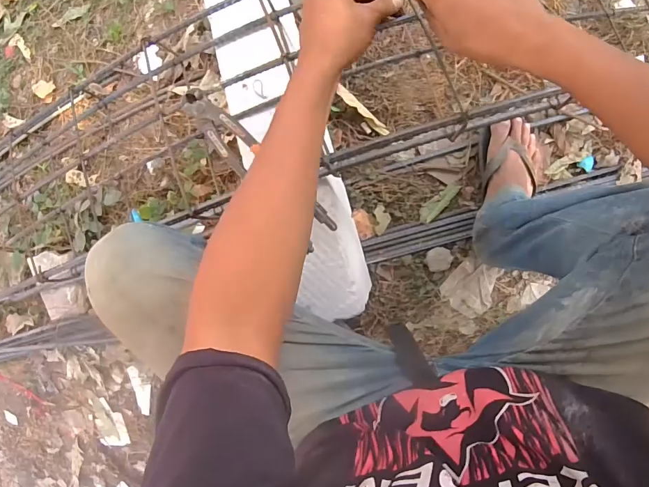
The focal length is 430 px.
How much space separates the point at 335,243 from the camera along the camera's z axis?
0.536m

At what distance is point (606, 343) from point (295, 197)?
0.946 feet

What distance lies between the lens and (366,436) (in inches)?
12.62

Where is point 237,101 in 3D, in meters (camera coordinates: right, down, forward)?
(-0.116, -0.188, 0.541)

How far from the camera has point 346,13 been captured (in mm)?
351

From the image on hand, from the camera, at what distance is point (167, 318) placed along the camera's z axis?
362 mm

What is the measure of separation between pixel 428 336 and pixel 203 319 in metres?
0.512

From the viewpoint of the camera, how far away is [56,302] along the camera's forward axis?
2.767 feet

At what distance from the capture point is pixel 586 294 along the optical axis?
0.329 metres

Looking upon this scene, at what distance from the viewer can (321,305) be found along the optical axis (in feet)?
1.784

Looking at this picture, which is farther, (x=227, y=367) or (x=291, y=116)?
(x=291, y=116)

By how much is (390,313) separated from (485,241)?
213mm

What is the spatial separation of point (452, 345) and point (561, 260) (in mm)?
347

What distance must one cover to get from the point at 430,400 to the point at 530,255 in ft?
0.817

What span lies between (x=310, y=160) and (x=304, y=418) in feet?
0.853

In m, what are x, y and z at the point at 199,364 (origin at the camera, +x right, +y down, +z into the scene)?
(-0.089, 0.085, 0.286)

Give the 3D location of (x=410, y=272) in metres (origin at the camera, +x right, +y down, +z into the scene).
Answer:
(0.147, 0.050, 0.727)

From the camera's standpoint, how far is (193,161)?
756mm

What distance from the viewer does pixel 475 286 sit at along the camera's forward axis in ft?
2.346
